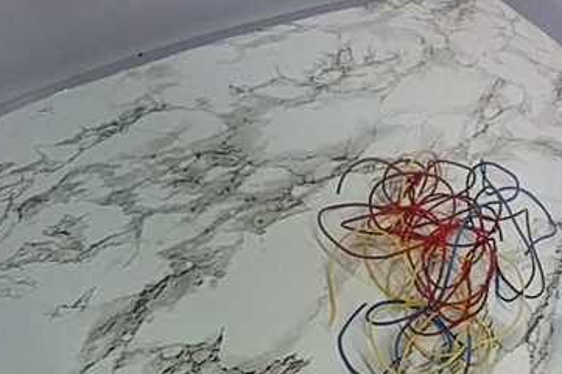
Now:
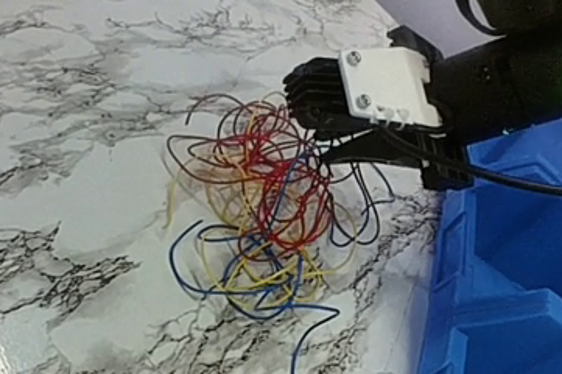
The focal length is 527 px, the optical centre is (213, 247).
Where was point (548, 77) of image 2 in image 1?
moved
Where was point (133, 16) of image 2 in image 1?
[254, 76]
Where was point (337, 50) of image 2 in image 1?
[468, 65]
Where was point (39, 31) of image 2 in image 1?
[162, 115]
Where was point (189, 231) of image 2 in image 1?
[355, 315]
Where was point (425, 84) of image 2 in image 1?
moved
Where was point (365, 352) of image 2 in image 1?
out of view
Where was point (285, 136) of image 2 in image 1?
[436, 182]
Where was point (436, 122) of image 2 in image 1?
moved
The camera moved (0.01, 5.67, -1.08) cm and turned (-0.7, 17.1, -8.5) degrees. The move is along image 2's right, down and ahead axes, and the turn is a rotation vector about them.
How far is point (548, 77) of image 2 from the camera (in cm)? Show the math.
In image 1: it moved, so can't triangulate
Estimated depth ≈ 23.6 cm
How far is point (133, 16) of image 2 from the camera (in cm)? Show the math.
In image 1: (254, 76)
Lens distortion: too large to triangulate
Estimated depth ≈ 47.7 cm
